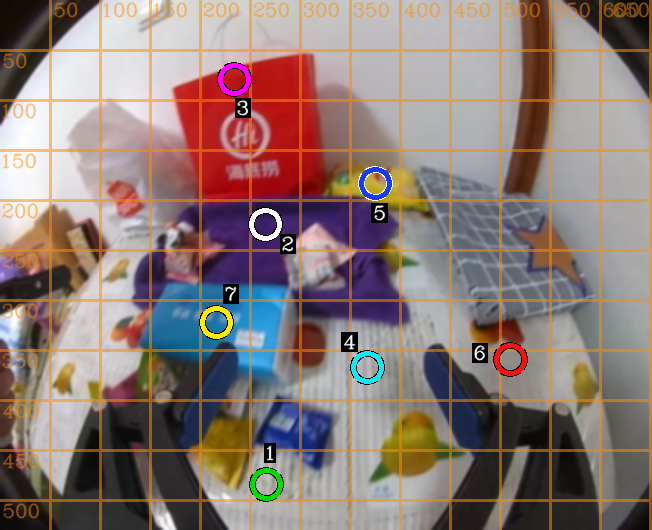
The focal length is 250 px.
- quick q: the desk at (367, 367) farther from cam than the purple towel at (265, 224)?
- no
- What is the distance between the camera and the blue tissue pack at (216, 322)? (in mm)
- It's roughly 208 mm from the lens.
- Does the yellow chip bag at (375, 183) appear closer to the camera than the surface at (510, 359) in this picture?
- no
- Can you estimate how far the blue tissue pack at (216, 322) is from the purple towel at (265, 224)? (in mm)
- The distance is about 241 mm.
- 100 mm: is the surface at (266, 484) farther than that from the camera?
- yes
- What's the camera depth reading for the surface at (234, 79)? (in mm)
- Its depth is about 259 mm.
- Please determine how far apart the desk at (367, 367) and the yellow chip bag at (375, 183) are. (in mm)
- Around 316 mm.
